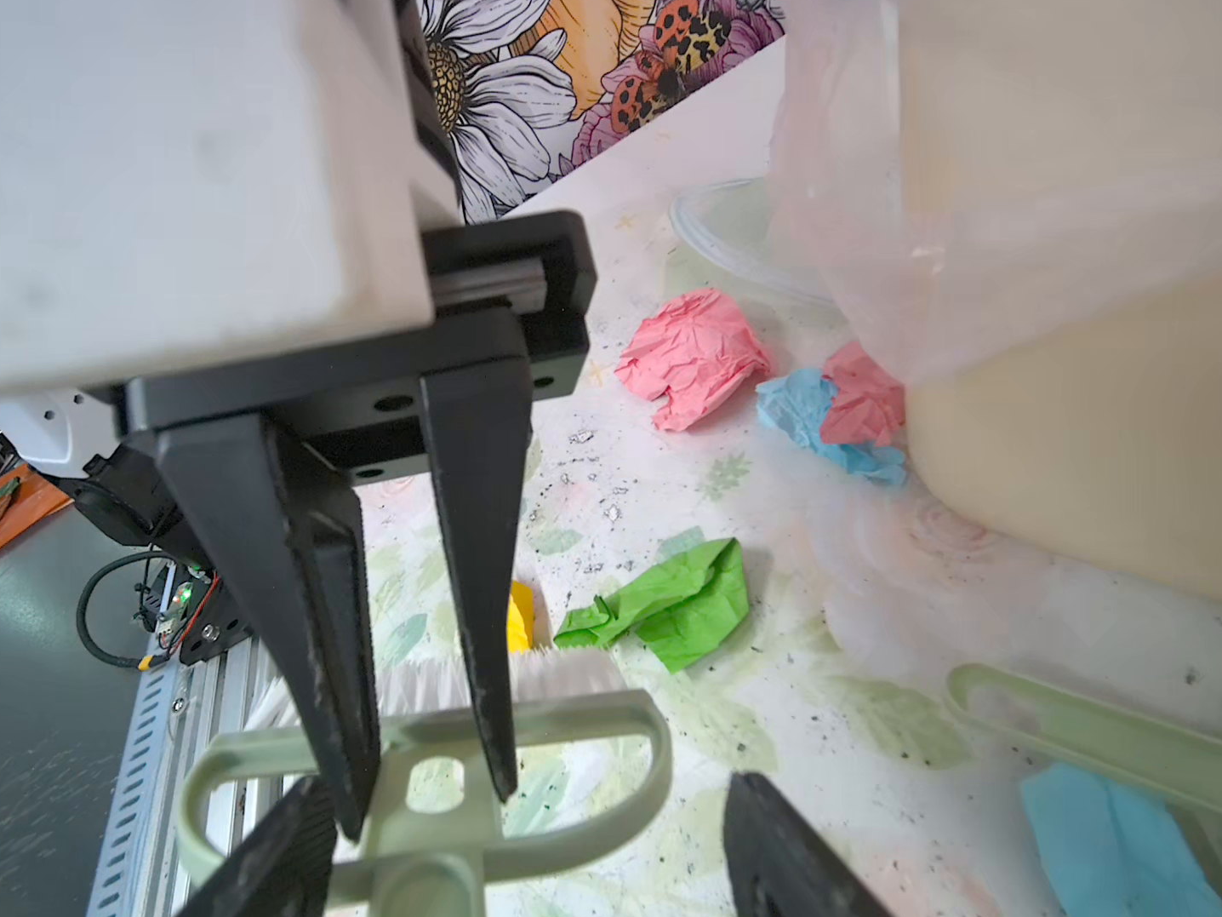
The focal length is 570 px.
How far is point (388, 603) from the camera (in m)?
0.395
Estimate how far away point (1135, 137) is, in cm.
11.0
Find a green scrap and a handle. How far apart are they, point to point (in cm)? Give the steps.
Green scrap: pixel (684, 604), depth: about 29.0 cm
Handle: pixel (1189, 767), depth: about 18.0 cm
Offset in the image plane: about 13.2 cm
Depth offset = 29.0 - 18.0 = 11.0 cm
Distance = sqrt(offset in the image plane^2 + depth offset^2) = sqrt(13.2^2 + 11.0^2) = 17.2 cm
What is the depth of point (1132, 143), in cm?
11.1
